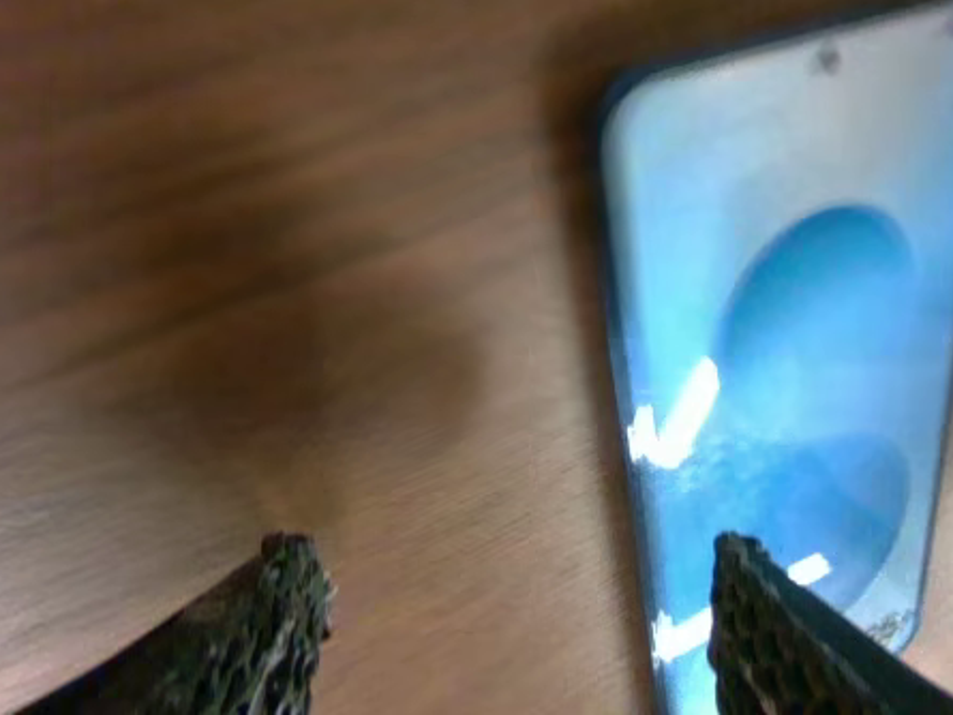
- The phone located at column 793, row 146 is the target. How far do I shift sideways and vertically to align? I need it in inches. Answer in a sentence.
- 1.6 inches to the right and 2.0 inches up should do it.
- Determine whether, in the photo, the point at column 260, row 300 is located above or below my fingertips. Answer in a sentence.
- The point at column 260, row 300 appears above the fingertips in the photo.
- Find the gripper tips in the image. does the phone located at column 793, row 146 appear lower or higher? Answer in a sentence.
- In the image, the phone located at column 793, row 146 appears higher than the gripper tips.
